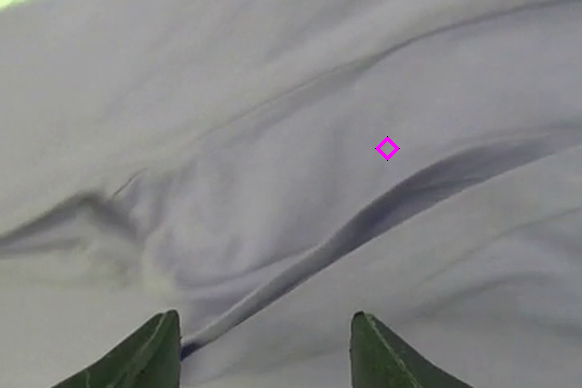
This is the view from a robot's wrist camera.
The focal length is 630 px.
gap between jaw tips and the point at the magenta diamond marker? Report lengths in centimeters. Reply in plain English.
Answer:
The separation between the fingertips and the point at the magenta diamond marker measures 11.3 cm.
